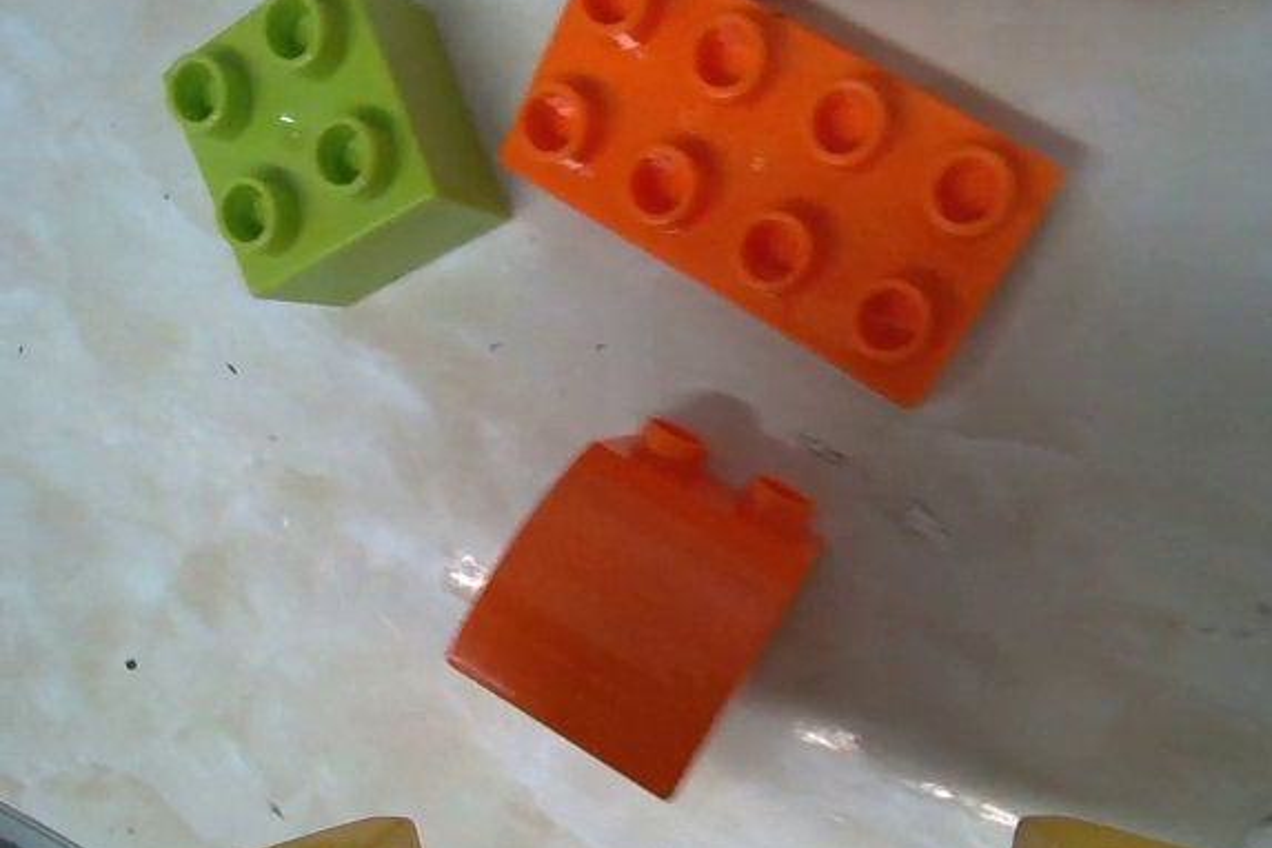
Which of the long orange lego at pixel x=782, y=178 or the small orange lego at pixel x=638, y=611 leaves more empty space between itself and the top of the image?
A. the small orange lego B. the long orange lego
A.

If some code reports x(the green lego at pixel x=329, y=134) < x(the small orange lego at pixel x=638, y=611) for this photo, which way across the image, right or left, does its x-axis run?
A. right B. left
A.

From the camera's view, a person staring at the green lego at pixel x=329, y=134 hears 'look at the long orange lego at pixel x=782, y=178'. Which way do they turn, right or left?
A. left B. right
B.

With y measured upward from the image's bottom edge, is the y of the long orange lego at pixel x=782, y=178 less than the y of the small orange lego at pixel x=638, y=611?
A. yes B. no
B.

